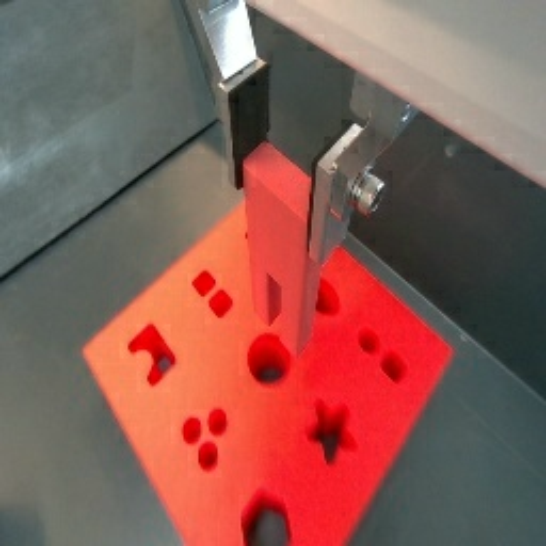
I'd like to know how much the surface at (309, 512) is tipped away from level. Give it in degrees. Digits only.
2
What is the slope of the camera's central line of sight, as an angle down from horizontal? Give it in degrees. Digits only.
53
